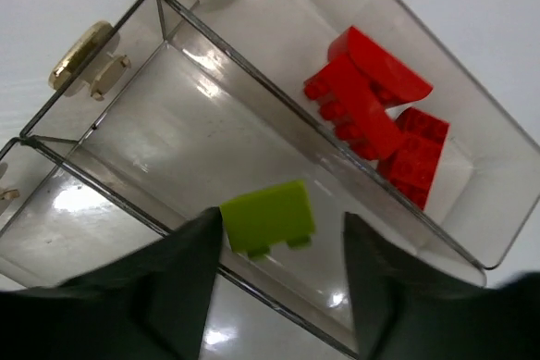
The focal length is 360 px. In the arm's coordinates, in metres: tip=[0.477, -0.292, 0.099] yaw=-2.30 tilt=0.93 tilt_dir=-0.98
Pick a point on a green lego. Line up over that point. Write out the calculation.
Green lego: pixel (272, 216)
Spot straight below the gripper: (281, 218)
Offset right in the image ≈ -0.006 m
Offset up in the image ≈ 0.002 m
Image right, in the arm's axes = (cos(yaw), sin(yaw)) = (cos(-2.30), sin(-2.30)) = (-0.666, -0.746)
Image up, in the arm's axes = (-sin(yaw), cos(yaw)) = (0.746, -0.666)
Move = offset right × image right + offset up × image up = -0.006 × (-0.666, -0.746) + 0.002 × (0.746, -0.666) = (0.005, 0.003) m
Goal = tip + move = (0.477, -0.292) + (0.005, 0.003) = (0.482, -0.289) m
Length of the move = √(0.005² + 0.003²) = 0.006 m
Already lined up (within 0.02 m)? 0.006 < 0.02, so yes
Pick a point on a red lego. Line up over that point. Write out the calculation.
Red lego: pixel (398, 86)
Spot straight below the gripper: (281, 218)
Offset right in the image ≈ 0.081 m
Offset up in the image ≈ 0.071 m
Image right, in the arm's axes = (cos(yaw), sin(yaw)) = (cos(-2.30), sin(-2.30)) = (-0.666, -0.746)
Image up, in the arm's axes = (-sin(yaw), cos(yaw)) = (0.746, -0.666)
Move = offset right × image right + offset up × image up = 0.081 × (-0.666, -0.746) + 0.071 × (0.746, -0.666) = (-0.001, -0.108) m
Goal = tip + move = (0.477, -0.292) + (-0.001, -0.108) = (0.476, -0.400) m
Length of the move = √((-0.001)² + (-0.108)²) = 0.108 m
Already lined up (within 0.02 m)? 0.108 ≥ 0.02, so no
